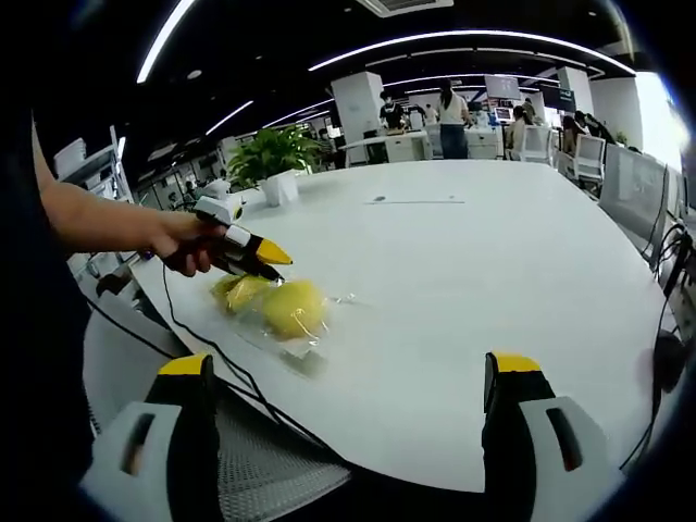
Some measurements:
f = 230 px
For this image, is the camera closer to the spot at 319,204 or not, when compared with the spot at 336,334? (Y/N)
N
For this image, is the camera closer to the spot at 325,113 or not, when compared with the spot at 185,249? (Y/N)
N
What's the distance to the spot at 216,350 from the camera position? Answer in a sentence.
Its depth is about 11.3 in.
